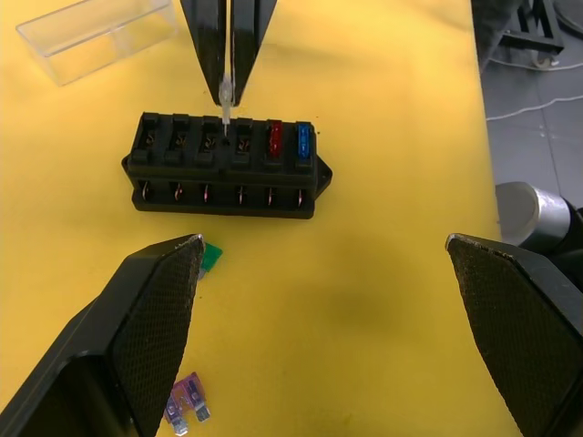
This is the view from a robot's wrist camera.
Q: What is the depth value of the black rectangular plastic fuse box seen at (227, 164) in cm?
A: 16.9 cm
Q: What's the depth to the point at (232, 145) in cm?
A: 17.4 cm
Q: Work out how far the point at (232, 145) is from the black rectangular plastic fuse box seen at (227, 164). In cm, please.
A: 1.1 cm
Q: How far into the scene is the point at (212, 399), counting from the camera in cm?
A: 14.6 cm
